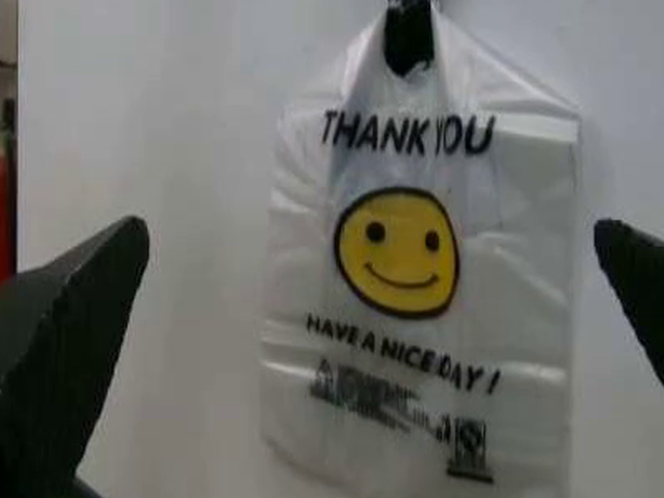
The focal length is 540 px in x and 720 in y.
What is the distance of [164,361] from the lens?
2.354ft

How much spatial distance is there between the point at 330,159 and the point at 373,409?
0.183 metres

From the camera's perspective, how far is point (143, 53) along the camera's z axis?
0.716 meters

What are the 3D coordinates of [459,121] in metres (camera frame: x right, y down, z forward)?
(0.104, -0.078, 0.440)

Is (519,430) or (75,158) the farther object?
(75,158)

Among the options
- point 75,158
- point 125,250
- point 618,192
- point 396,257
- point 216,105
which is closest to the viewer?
point 125,250

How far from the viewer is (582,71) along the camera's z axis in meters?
0.410

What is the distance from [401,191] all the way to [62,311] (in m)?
0.423

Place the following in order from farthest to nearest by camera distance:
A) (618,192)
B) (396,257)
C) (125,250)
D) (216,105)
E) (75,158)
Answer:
(75,158)
(216,105)
(396,257)
(618,192)
(125,250)

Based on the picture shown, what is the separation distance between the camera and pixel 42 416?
79 mm

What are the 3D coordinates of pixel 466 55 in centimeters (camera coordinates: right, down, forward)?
(11.2, -12.2, 44.9)

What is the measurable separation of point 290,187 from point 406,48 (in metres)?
0.155

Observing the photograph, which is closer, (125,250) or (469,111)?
(125,250)

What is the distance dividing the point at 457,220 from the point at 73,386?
1.289 ft

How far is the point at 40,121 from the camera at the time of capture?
893 millimetres

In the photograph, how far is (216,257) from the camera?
64.9 cm

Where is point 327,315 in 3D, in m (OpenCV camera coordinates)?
(-0.006, 0.048, 0.532)

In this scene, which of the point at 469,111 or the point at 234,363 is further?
the point at 234,363

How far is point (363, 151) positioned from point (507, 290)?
0.526ft

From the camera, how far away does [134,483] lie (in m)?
0.771

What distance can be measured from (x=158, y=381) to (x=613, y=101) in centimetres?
59.5

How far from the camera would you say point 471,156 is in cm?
43.6

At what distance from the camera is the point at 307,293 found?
54.2cm
